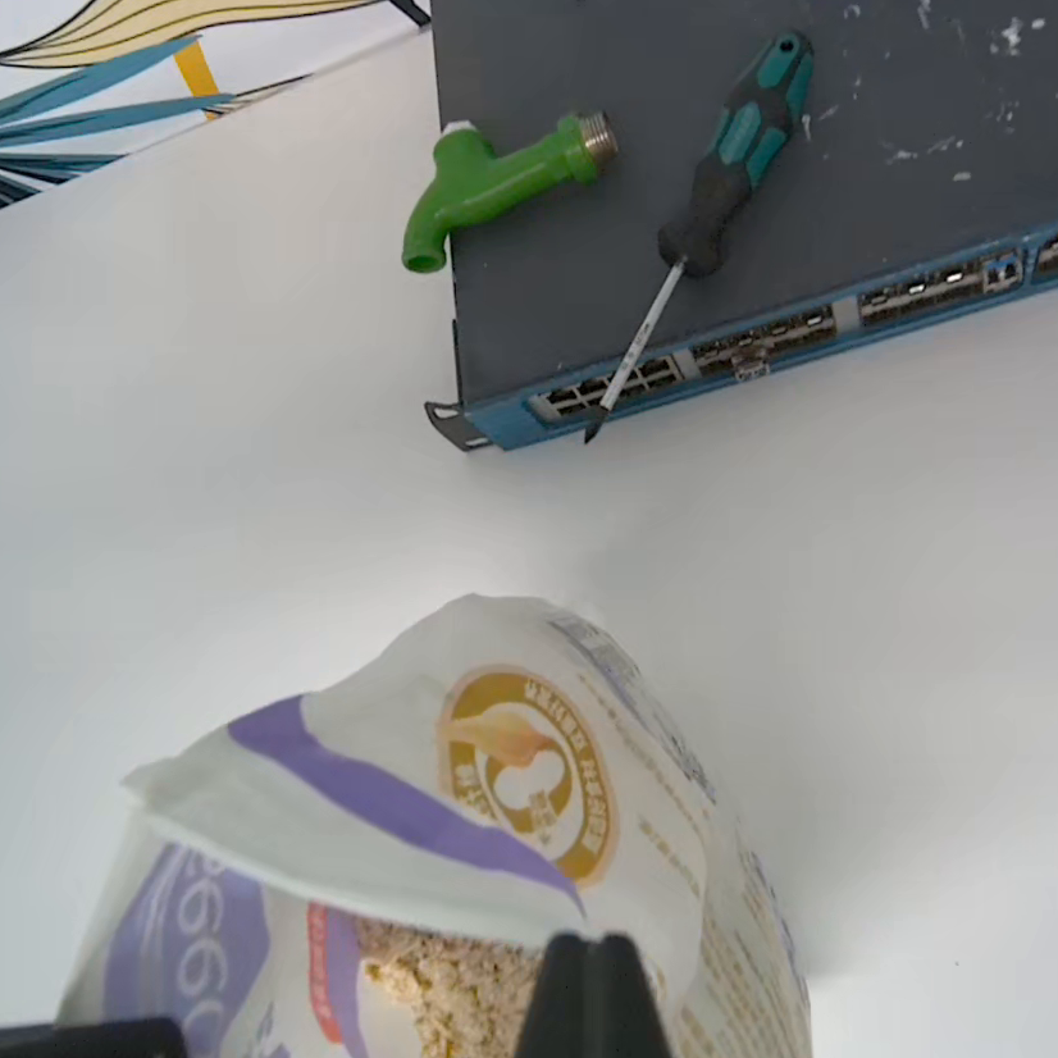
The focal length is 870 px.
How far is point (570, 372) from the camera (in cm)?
36.1
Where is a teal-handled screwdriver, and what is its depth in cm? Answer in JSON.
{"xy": [773, 90], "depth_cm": 33.4}
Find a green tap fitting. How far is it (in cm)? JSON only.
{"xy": [482, 181], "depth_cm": 38.3}
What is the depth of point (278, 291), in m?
0.499
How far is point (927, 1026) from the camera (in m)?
0.286
